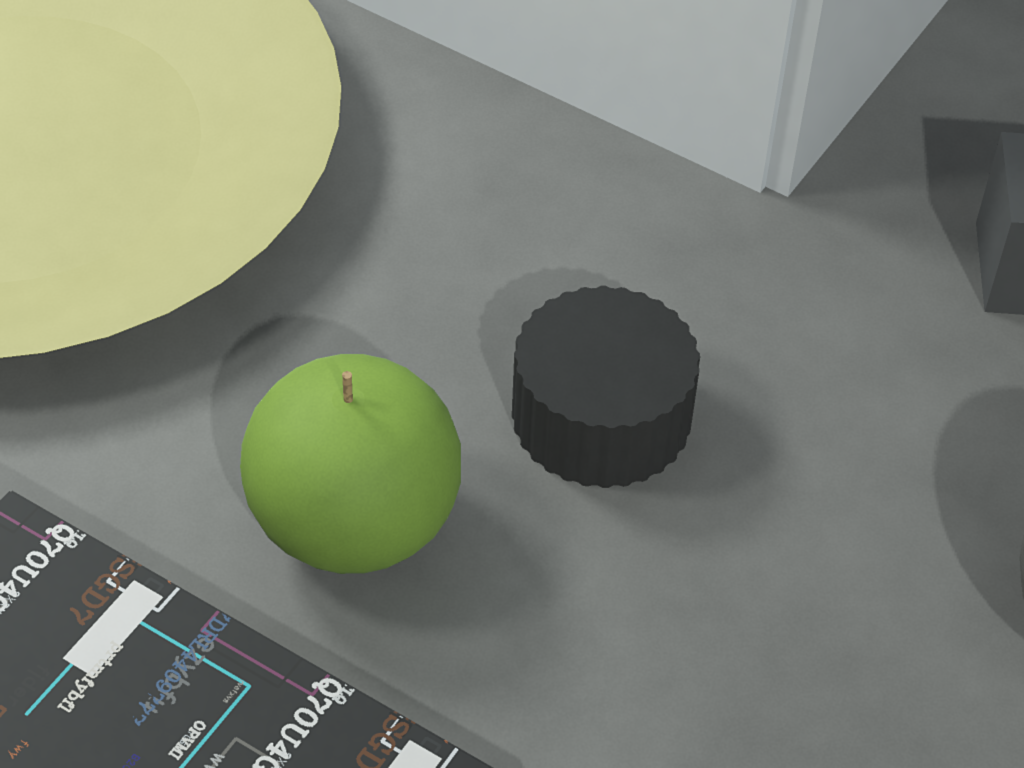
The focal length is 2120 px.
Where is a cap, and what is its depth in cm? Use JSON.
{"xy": [604, 386], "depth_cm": 60.1}
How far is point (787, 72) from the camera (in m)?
0.654
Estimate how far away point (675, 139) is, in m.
0.698
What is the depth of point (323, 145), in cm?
66.9
